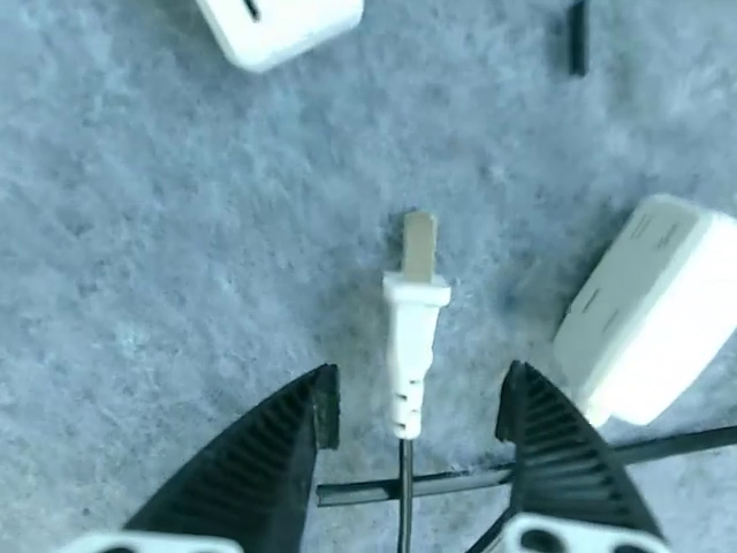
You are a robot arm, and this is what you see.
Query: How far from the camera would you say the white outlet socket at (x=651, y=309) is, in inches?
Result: I'd estimate 4.3 in.
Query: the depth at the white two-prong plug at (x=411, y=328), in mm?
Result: Roughly 125 mm.
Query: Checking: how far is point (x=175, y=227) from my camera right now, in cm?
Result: About 12.5 cm from the camera.
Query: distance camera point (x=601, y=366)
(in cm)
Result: The camera is 11.4 cm from point (x=601, y=366).
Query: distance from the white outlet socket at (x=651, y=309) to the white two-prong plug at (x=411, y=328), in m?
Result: Roughly 0.052 m.
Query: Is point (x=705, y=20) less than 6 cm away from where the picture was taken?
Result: Nope.
